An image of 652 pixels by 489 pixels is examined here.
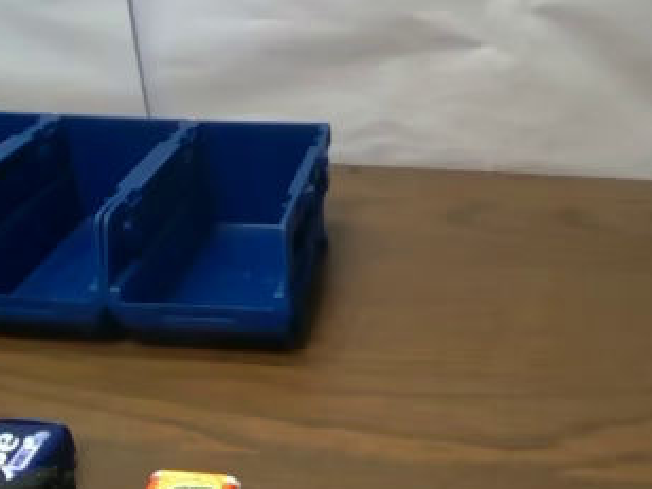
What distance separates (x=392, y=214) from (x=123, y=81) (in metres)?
0.263

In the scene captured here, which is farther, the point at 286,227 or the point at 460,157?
the point at 460,157

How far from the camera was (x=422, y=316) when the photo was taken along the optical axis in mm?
420

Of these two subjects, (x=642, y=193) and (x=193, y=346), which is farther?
(x=642, y=193)

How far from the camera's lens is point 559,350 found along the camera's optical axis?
1.259ft

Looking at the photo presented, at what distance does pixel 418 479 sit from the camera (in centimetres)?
30.9

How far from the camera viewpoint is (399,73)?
568 mm

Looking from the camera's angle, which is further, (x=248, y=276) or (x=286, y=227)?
(x=248, y=276)

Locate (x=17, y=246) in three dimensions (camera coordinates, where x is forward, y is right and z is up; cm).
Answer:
(46.5, -19.3, -0.2)

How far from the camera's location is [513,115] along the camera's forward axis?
0.566 m

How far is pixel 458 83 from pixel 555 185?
12.0 cm

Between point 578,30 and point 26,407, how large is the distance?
0.456m

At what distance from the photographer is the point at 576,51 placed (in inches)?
20.97

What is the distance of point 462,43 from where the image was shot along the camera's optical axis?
547 millimetres

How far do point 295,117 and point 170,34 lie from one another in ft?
0.392

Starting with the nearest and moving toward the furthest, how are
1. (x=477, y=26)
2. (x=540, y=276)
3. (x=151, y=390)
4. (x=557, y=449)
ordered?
(x=557, y=449) < (x=151, y=390) < (x=540, y=276) < (x=477, y=26)

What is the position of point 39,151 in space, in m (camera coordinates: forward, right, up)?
(0.482, -0.186, 0.061)

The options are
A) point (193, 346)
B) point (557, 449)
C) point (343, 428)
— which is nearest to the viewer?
point (557, 449)

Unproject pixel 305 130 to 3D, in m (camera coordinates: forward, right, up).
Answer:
(0.478, -0.012, 0.077)

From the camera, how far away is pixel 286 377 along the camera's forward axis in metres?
0.375

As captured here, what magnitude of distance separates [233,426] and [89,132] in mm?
264

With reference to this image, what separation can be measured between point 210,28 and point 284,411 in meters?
0.351

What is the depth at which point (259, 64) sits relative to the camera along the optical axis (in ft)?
1.925
